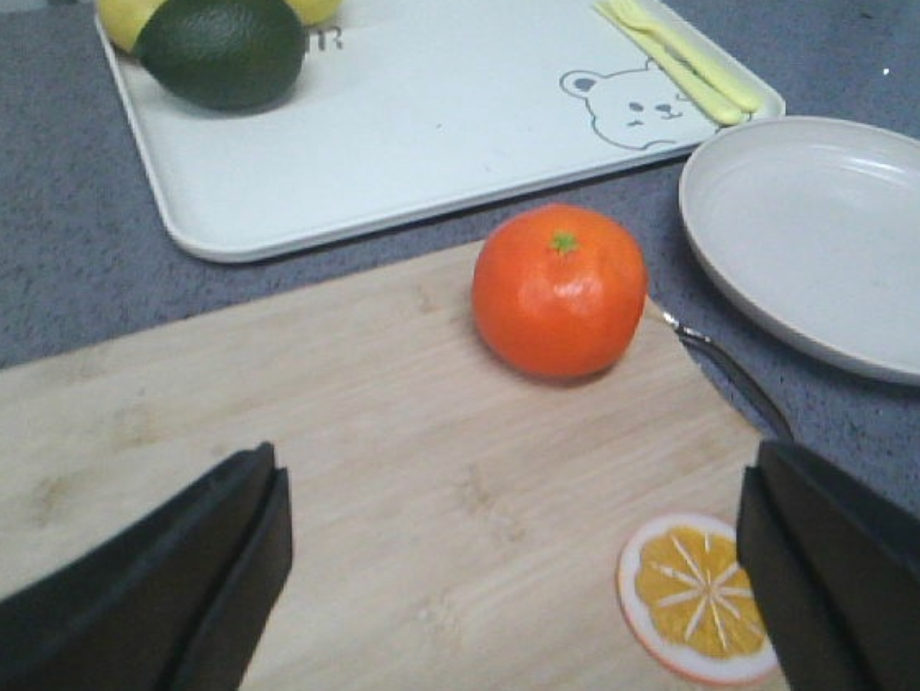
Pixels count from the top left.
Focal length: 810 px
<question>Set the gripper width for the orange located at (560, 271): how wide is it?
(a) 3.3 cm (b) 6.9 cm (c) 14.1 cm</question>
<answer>(b)</answer>
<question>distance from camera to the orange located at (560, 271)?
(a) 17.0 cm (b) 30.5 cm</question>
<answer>(b)</answer>
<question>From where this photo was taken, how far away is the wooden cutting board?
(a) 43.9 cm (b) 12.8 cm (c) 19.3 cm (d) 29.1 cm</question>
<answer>(d)</answer>
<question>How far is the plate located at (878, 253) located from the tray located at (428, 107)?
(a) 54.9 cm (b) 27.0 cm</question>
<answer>(b)</answer>
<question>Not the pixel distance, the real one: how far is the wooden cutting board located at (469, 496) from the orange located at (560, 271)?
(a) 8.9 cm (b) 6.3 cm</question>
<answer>(a)</answer>
